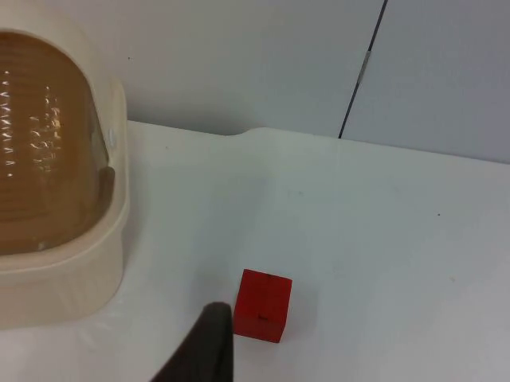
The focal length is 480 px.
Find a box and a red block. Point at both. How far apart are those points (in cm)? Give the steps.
Box: at (64, 263), depth: about 37.2 cm
Red block: at (263, 305), depth: about 46.3 cm
Difference in the image plane: about 16.2 cm
Depth difference = 46.3 - 37.2 = 9.1 cm
Total distance = sqrt(difference in the image plane^2 + depth difference^2) = sqrt(16.2^2 + 9.1^2) = 18.6 cm
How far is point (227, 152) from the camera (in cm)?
65.4
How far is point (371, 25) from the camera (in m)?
0.544
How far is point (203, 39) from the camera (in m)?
0.585
